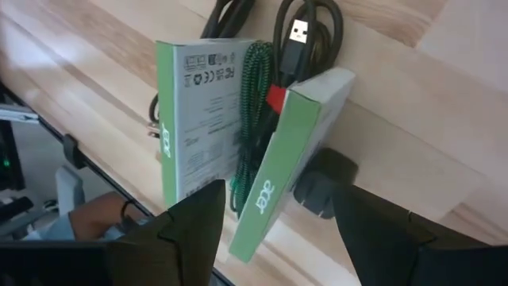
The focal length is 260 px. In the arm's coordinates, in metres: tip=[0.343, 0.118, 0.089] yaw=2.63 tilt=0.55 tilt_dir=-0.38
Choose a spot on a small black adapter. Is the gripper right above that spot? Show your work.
Small black adapter: pixel (325, 184)
Where the gripper would land: (293, 173)
Error right in the picture ≈ 0.005 m
Error up in the picture ≈ -0.029 m
Picture right, in the arm's axes = (cos(yaw), sin(yaw)) = (cos(2.63), sin(2.63)) = (-0.872, 0.490)
Picture up, in the arm's axes = (-sin(yaw), cos(yaw)) = (-0.490, -0.872)
Move = error right · picture right + error up · picture up = 0.005 · (-0.872, 0.490) + (-0.029) · (-0.490, -0.872) = (0.010, 0.028) m
New position = tip + move = (0.343, 0.118) + (0.010, 0.028) = (0.353, 0.146) m
Distance to move = √(0.010² + 0.028²) = 0.030 m
Lined up (within 0.02 m)? 0.030 ≥ 0.02, so no
